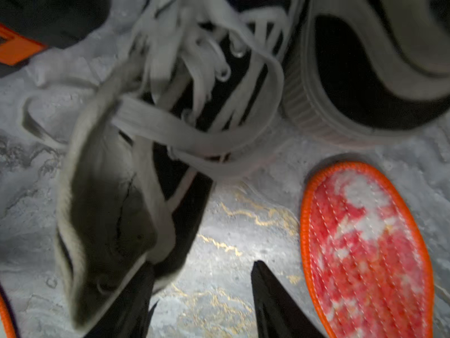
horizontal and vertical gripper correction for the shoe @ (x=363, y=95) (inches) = 2.5 right; 3.0 up
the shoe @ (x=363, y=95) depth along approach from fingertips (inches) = 0.7
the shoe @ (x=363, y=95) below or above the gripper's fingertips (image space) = above
